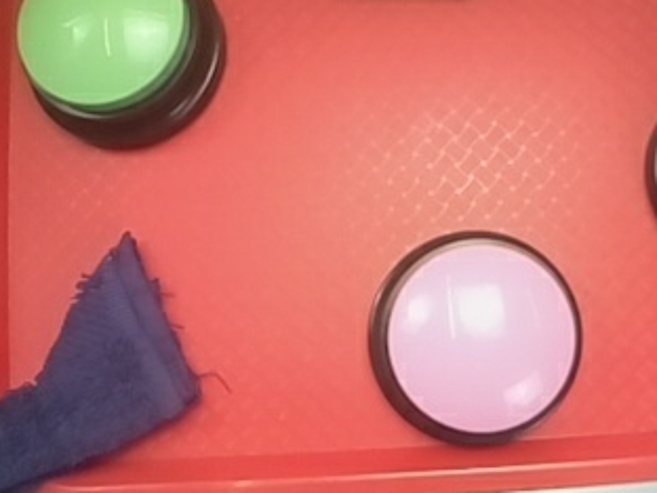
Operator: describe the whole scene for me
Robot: it's a view looking down into a red tray. a green domed button sits at the top left and a pale pink one is at the lower right, both with dark bases. a dark blue cloth with frayed edges lies at the lower left, and something dark just pokes in at the right edge.
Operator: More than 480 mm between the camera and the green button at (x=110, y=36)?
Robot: no
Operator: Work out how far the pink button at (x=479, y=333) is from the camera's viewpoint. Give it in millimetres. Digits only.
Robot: 261
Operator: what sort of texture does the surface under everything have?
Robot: it has a raised crisscross pattern, a bit like a basket weave.
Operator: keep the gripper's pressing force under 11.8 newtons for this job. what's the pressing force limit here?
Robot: 11.8 newtons
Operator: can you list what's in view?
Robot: there's a green button, a pink button, a dark blue cloth, a red tray and part of a dark round-edged thing at the right edge.
